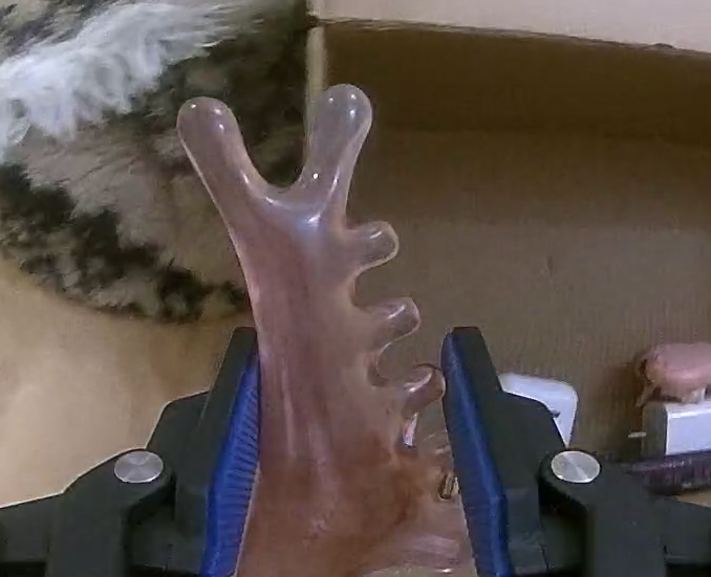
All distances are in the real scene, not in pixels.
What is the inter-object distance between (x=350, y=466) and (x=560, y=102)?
0.198 meters

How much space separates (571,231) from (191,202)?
17.5 centimetres

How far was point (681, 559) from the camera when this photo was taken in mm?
68

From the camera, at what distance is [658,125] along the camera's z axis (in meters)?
0.273

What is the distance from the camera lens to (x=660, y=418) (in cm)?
27.1

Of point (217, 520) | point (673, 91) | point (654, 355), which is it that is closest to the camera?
point (217, 520)

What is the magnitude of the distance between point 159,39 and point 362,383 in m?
0.192

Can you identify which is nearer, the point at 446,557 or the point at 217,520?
the point at 217,520

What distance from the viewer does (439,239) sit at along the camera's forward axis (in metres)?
0.294

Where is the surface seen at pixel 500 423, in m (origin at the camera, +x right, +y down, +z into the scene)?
(0.021, 0.020, 0.092)

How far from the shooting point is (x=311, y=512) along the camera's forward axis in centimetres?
11.0

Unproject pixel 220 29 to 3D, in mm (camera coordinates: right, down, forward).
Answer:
(-55, -102, 240)

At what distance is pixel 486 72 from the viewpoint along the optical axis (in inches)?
8.91

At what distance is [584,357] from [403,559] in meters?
0.202

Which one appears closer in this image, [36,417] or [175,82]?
[175,82]

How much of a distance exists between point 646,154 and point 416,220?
0.408 ft

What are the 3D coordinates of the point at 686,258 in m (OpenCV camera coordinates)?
(0.167, -0.010, 0.297)

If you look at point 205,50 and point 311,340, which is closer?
point 311,340

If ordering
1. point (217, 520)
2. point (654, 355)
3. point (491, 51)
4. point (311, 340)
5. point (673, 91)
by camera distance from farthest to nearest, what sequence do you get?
point (654, 355) → point (673, 91) → point (491, 51) → point (311, 340) → point (217, 520)

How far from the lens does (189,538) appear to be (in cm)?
7.2

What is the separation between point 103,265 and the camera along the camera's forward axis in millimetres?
289

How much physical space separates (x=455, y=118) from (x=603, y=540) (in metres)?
0.236

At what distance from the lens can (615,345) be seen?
0.960ft
